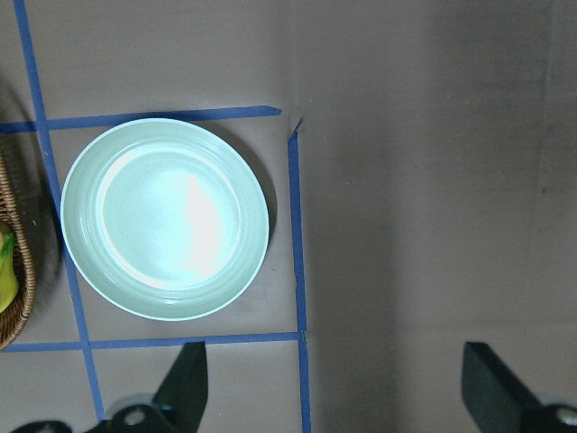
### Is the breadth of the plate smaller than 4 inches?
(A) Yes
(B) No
(B)

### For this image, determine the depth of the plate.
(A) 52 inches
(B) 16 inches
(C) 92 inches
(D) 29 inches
(B)

